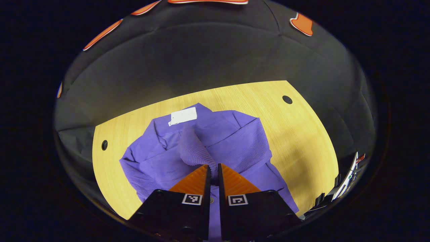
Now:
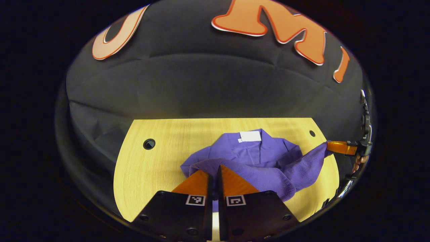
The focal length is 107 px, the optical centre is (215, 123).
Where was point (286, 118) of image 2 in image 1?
[244, 84]
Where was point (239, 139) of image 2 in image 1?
[169, 123]
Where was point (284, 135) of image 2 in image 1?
[237, 106]
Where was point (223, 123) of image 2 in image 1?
[158, 107]
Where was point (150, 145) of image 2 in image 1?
[105, 145]
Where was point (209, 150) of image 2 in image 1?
[138, 141]
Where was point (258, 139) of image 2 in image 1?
[194, 117]
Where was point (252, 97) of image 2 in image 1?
[162, 70]
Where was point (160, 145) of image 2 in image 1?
[110, 144]
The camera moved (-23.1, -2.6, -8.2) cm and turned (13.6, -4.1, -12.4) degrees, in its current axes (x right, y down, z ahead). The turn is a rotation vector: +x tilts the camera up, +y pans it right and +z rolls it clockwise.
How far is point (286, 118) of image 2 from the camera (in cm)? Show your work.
In image 1: (244, 84)
Lens distortion: too large to triangulate
Estimated depth ≈ 53.8 cm
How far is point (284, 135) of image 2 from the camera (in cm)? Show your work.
In image 1: (237, 106)
Lens distortion: too large to triangulate
Estimated depth ≈ 45.0 cm
